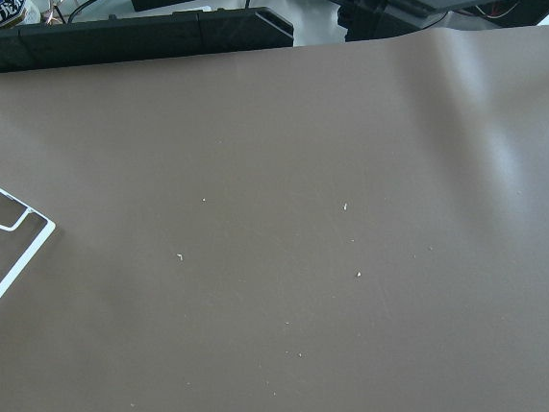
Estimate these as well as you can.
If I'm looking through this camera, how far away is the surface at (16, 399), in mm? Reply in plain English.
=> Maybe 395 millimetres.
If I'm looking through this camera, how far away is the surface at (39, 361), in mm? Reply in plain English.
=> About 406 millimetres.
is the camera less than 300 millimetres away from the surface at (89, 137)
Return a boolean.
=> false
Report the depth value at the surface at (52, 15). Use mm. Reply in plain English.
=> Around 520 millimetres.
distance camera the surface at (184, 21)
Use mm. Reply in plain English.
=> Maybe 476 millimetres.
camera to the surface at (367, 132) distance pls
Use mm. Reply in plain English.
=> It's roughly 495 millimetres from the lens.
